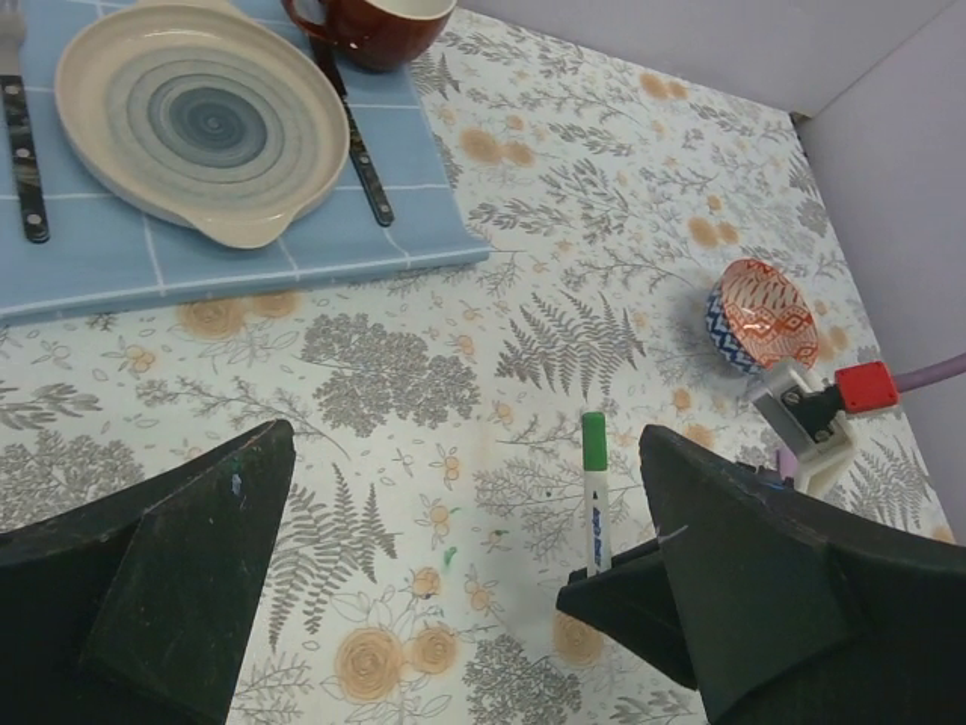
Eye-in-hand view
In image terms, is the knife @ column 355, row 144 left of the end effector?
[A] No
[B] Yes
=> B
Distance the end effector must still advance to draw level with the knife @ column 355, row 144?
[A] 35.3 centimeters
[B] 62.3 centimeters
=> A
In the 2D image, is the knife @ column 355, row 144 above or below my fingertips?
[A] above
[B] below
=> A
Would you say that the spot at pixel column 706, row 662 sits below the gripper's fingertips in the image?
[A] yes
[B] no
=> A
